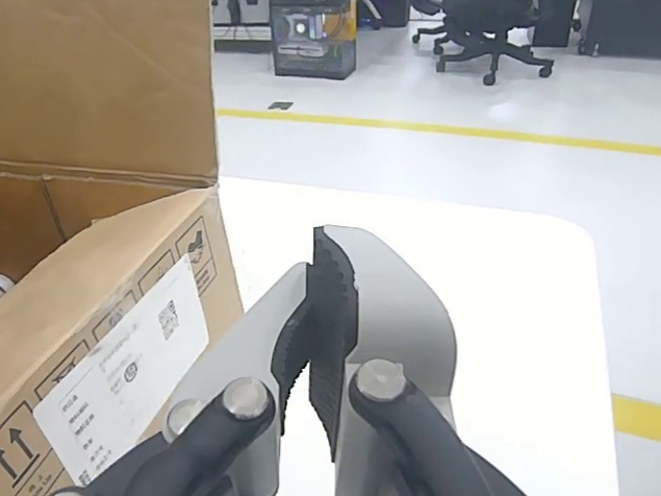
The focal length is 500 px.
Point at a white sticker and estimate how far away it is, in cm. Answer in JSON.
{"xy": [103, 405], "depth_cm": 26.1}
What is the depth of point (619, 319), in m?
1.28
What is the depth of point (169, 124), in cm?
32.1
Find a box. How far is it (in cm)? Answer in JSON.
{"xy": [52, 112], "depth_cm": 34.2}
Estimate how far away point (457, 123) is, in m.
2.35
